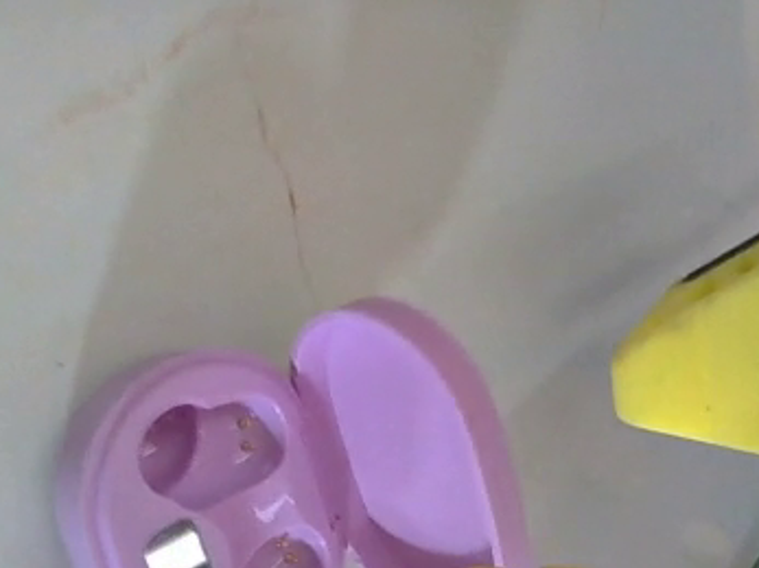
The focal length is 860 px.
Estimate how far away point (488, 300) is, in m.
0.21
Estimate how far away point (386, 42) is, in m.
0.18
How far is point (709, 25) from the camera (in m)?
0.30
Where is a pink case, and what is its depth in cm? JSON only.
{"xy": [368, 451], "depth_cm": 15.1}
